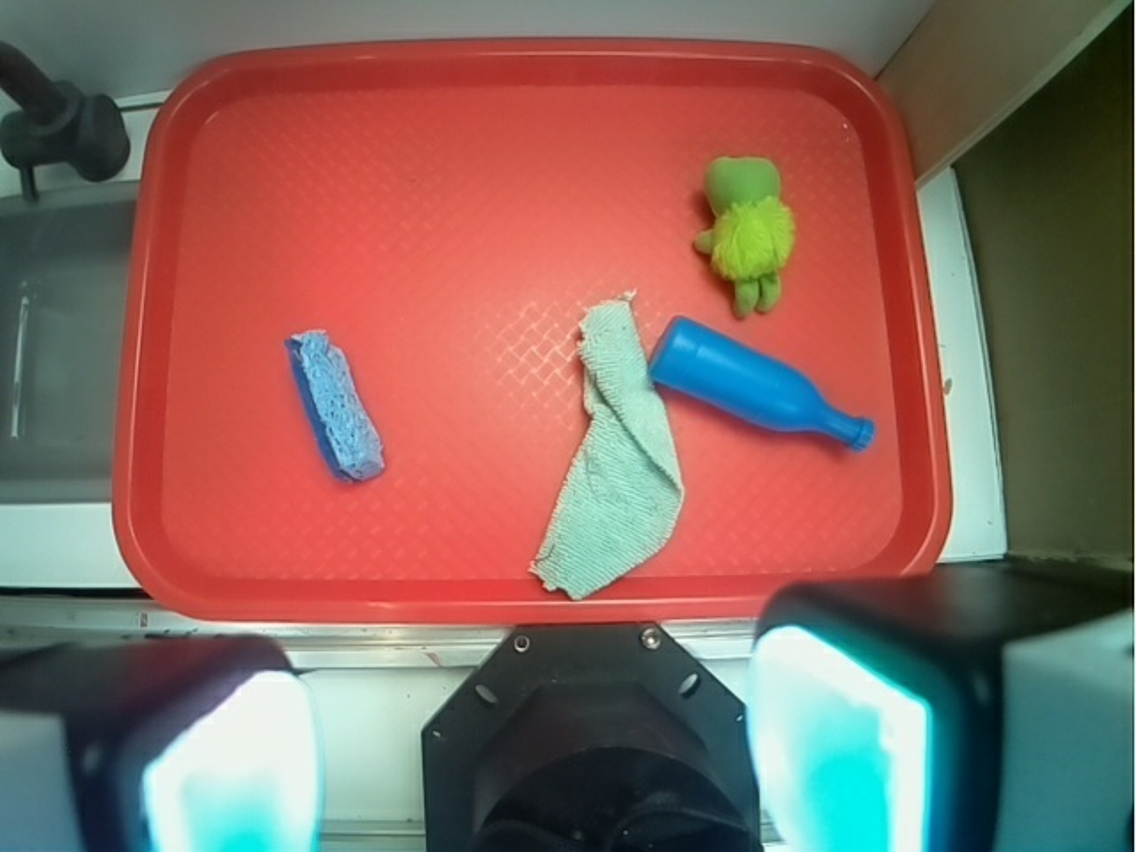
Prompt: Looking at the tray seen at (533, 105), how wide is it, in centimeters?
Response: 40.0 centimeters

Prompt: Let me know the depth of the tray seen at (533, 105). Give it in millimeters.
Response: 307 millimeters

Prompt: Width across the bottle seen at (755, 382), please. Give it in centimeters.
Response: 3.2 centimeters

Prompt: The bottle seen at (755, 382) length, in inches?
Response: 4.4 inches

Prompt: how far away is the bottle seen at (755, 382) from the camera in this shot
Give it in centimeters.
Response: 26.6 centimeters

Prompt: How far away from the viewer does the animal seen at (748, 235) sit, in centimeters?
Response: 27.4 centimeters

